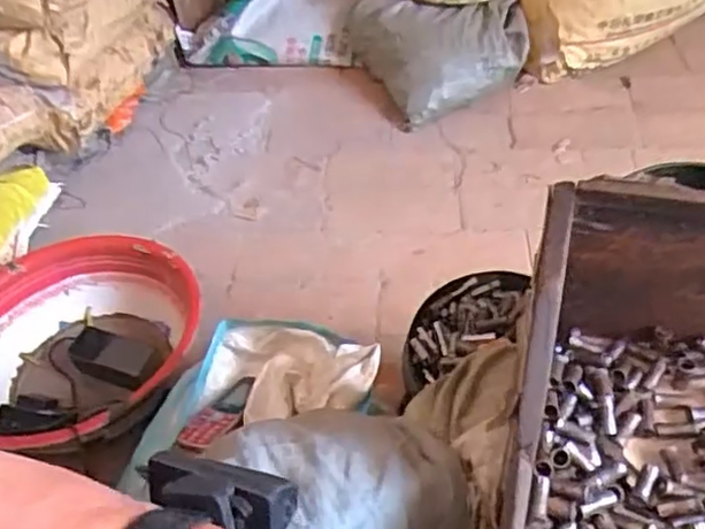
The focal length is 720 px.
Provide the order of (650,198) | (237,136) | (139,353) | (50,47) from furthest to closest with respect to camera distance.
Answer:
(237,136) → (50,47) → (139,353) → (650,198)

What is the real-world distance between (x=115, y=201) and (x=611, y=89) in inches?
40.97

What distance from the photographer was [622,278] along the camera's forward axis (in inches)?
19.33

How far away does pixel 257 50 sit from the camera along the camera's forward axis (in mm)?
1604

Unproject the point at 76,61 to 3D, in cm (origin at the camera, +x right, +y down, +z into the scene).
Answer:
(-47.4, -34.9, 123.8)

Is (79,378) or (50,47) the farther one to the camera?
(50,47)

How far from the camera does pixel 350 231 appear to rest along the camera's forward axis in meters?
1.271

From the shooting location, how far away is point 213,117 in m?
1.481

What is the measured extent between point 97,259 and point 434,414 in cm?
72.2

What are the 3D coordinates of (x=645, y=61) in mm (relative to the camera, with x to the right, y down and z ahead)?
(647, -448, 1580)

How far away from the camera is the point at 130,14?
56.62 inches

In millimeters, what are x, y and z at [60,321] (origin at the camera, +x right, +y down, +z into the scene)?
(-449, 88, 1107)

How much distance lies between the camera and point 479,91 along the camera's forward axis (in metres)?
1.501

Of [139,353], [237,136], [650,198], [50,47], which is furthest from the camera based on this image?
[237,136]

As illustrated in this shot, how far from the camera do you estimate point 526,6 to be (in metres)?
1.562

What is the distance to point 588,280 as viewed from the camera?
500mm

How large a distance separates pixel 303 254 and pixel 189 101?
0.544m

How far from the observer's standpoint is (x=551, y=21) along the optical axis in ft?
5.177

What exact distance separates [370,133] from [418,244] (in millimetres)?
368

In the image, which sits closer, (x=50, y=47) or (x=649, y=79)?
(x=50, y=47)

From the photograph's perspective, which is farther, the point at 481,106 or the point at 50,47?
the point at 481,106

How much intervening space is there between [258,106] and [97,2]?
36.2 centimetres

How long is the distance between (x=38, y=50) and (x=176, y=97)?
381 millimetres
